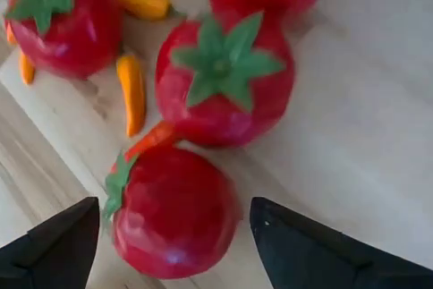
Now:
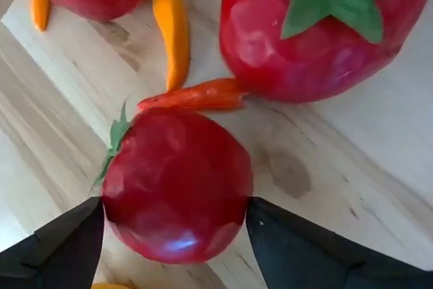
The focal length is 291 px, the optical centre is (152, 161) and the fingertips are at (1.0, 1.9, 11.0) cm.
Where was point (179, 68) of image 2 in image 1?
[135, 118]
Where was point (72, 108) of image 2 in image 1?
[52, 149]
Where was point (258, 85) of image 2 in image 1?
[187, 134]
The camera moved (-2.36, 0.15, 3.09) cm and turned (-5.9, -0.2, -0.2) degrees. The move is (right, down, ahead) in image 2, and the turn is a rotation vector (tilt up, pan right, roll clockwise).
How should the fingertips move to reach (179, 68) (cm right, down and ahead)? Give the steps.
Match in image 1: (135, 118)
Lens distortion: small
With the camera's turn undone = (135, 118) rotated by (5.9, 0.2, 0.2) degrees = (136, 87)
Parallax in x = 136 − 179 = -43 px
Pixels from centre = 136 − 152 = -16 px
Depth = (focal length × move right − pixels from centre × move ahead) / parallax = (291 × (-2.36) − (-16) × 3.09) / (-43) = (-686.76 − (-49.44)) / (-43) = -637.32 / (-43) = 14.8 cm
Right of the camera = (x − centre x) × depth / focal length = (179 − 152) × 14.8 / 291 = 1.4 cm
Down from the camera = (y − centre y) × depth / focal length = (68 − 161) × 14.8 / 291 = -4.7 cm
Offset = (right, down, depth) − fingertips = (1.4, -4.7, 14.8) − (1.0, 1.9, 11.0) = (0.4, -6.6, 3.8) cm
Between the fingers? no
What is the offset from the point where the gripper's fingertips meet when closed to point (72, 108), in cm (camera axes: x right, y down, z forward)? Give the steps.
Match in image 1: (52, 149)
Lens distortion: small
With the camera's turn undone = (52, 149) rotated by (5.9, 0.2, 0.2) degrees = (52, 118)
Parallax in x = 52 − 72 = -20 px
Pixels from centre = 52 − 152 = -100 px
Depth = (focal length × move right − pixels from centre × move ahead) / parallax = (291 × (-2.36) − (-100) × 3.09) / (-20) = (-686.76 − (-309)) / (-20) = -377.76 / (-20) = 18.9 cm
Right of the camera = (x − centre x) × depth / focal length = (72 − 152) × 18.9 / 291 = -5.2 cm
Down from the camera = (y − centre y) × depth / focal length = (108 − 161) × 18.9 / 291 = -3.4 cm
Offset = (right, down, depth) − fingertips = (-5.2, -3.4, 18.9) − (1.0, 1.9, 11.0) = (-6.2, -5.3, 7.9) cm
Between the fingers? no
